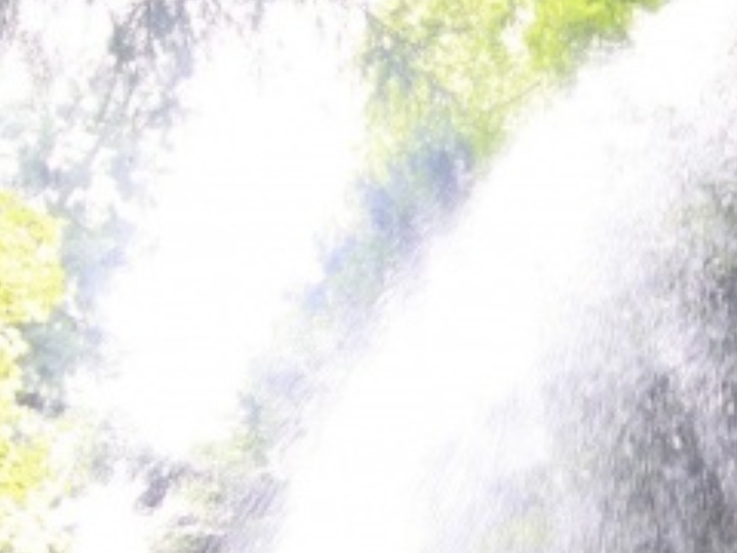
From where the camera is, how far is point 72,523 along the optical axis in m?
15.6

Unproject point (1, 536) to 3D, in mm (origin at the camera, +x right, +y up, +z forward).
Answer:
(-4122, -3060, 12501)

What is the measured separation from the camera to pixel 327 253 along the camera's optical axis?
41.3 ft

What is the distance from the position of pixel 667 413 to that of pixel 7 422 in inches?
306

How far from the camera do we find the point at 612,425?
9.20 m

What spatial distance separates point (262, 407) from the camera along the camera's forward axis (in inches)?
513

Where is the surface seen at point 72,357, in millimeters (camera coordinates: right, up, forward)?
(-3833, -1166, 14596)

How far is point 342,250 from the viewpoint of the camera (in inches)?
492

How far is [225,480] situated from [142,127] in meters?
7.77

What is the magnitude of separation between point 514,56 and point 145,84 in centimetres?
346

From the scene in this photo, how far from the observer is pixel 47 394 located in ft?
47.9

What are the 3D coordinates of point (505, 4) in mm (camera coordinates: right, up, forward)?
(1244, 2355, 9045)

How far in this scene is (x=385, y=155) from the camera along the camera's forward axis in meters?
10.2

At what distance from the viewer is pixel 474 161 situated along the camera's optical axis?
1087 cm

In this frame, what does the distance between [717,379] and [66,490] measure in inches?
411

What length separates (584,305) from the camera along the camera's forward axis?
9.82 metres
